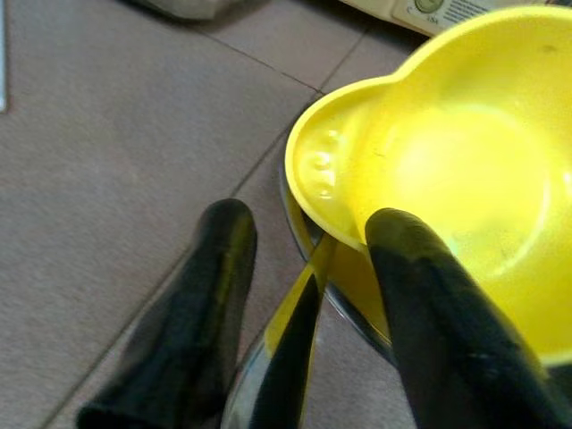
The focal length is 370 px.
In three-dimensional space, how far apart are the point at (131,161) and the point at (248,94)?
Approx. 8.0cm.
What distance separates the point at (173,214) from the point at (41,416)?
Approx. 7.5cm.
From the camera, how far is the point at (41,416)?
Approx. 9.9cm.
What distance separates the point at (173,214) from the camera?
Approx. 14.5cm.
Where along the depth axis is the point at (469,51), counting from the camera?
Approx. 12.3cm.
